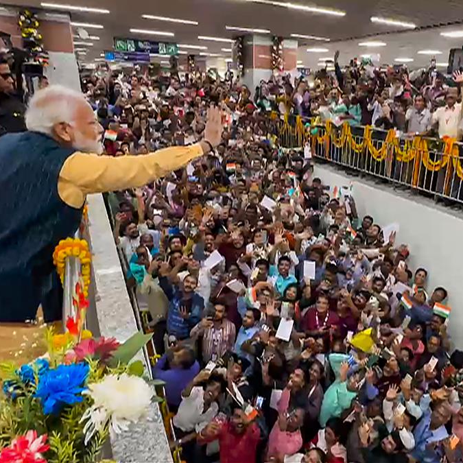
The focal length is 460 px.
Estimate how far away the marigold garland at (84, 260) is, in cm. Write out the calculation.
Edge pixels: (86, 240), (86, 296)
True size ≈ 16.0 cm
Size in pixels = 296 - 240 = 56 px
Depth = focal length * true size / size in pixels = 460 * 16.0 / 56 = 131.4 cm
